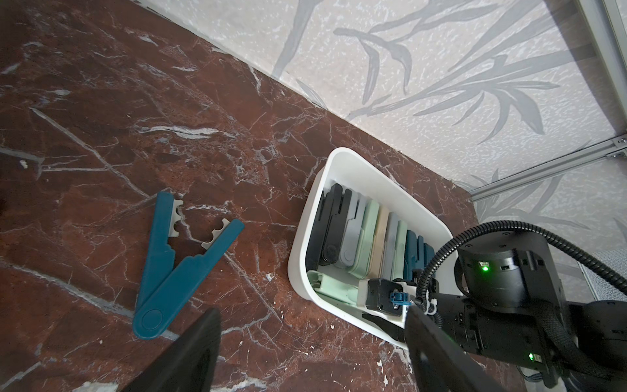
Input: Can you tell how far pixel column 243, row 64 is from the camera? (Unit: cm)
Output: The camera depth at pixel column 243, row 64 is 42.2 cm.
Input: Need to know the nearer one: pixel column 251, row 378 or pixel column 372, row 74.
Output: Of the two, pixel column 251, row 378 and pixel column 372, row 74, the one nearest the camera is pixel column 251, row 378.
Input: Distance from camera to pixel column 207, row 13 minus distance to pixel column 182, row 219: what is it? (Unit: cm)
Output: The depth of pixel column 207, row 13 exceeds that of pixel column 182, row 219 by 11.4 cm.
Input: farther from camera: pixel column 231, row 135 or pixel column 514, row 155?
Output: Of pixel column 231, row 135 and pixel column 514, row 155, the camera is farther from pixel column 514, row 155.
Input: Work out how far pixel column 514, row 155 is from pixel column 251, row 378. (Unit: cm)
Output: The direct distance between pixel column 514, row 155 and pixel column 251, row 378 works out to 85.2 cm.
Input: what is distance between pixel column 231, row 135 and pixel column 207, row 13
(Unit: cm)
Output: Pixel column 207, row 13 lies at a distance from pixel column 231, row 135 of about 22.2 cm.
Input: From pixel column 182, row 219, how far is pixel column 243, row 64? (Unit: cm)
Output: The straight-line distance between pixel column 182, row 219 and pixel column 243, row 64 is 30.3 cm.
